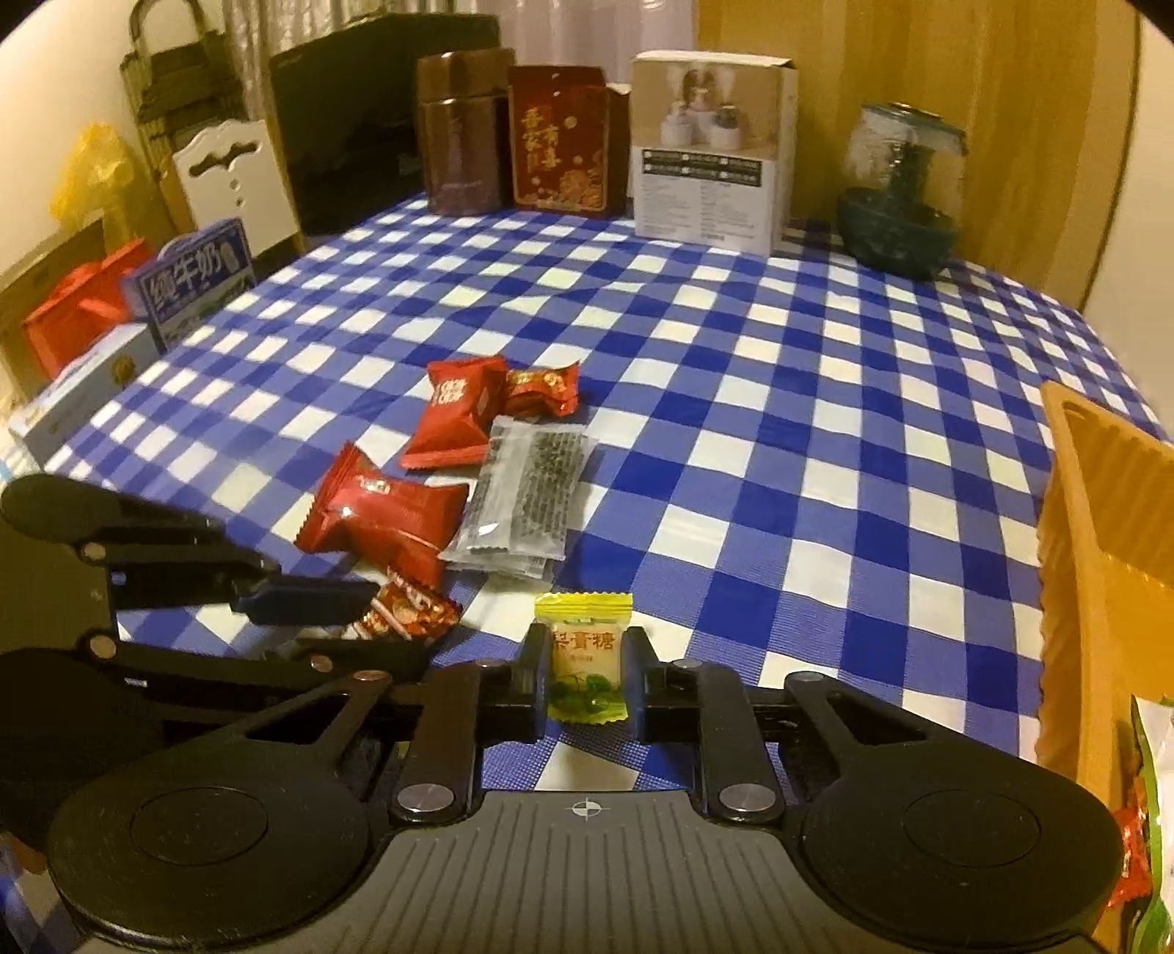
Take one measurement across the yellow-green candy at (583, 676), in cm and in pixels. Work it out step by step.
Physical size ≈ 3.5 cm
Edge pixels: (583, 593), (583, 723)
Size in the image = 723 − 593 = 130 px
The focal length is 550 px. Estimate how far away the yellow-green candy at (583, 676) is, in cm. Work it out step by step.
Depth = focal length × physical size / size in the image = 550 × 3.5 / 130 = 14.8 cm
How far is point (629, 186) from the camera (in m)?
0.528
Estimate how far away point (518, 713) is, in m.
0.094
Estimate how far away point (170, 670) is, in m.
0.096
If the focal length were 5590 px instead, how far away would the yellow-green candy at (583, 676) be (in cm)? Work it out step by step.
Depth = focal length × physical size / size in the image = 5590 × 3.5 / 130 = 150.5 cm
